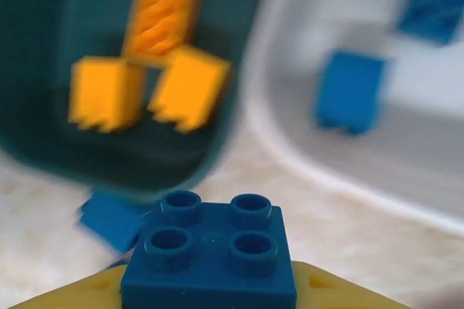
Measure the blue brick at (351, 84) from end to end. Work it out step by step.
Actual span: about 3.9 cm
Edge pixels: (342, 127), (358, 54)
Apparent span = sqrt((358 - 342)^2 + (127 - 54)^2) = 75 px
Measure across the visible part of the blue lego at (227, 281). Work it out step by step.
Actual span: about 3.0 cm
Edge pixels: (122, 281), (294, 281)
Apparent span = 294 - 122 = 172 px
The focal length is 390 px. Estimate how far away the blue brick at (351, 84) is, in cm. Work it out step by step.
Distance = focal length * actual span / apparent span = 390 * 3.9 / 75 = 20.3 cm
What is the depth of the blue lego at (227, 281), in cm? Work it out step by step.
Distance = focal length * actual span / apparent span = 390 * 3.0 / 172 = 6.8 cm
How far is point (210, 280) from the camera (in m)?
0.069
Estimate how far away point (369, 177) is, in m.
0.236
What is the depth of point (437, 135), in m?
0.223
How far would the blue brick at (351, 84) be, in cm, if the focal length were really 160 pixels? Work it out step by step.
Distance = focal length * actual span / apparent span = 160 * 3.9 / 75 = 8.3 cm
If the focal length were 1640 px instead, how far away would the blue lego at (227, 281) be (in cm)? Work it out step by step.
Distance = focal length * actual span / apparent span = 1640 * 3.0 / 172 = 28.6 cm
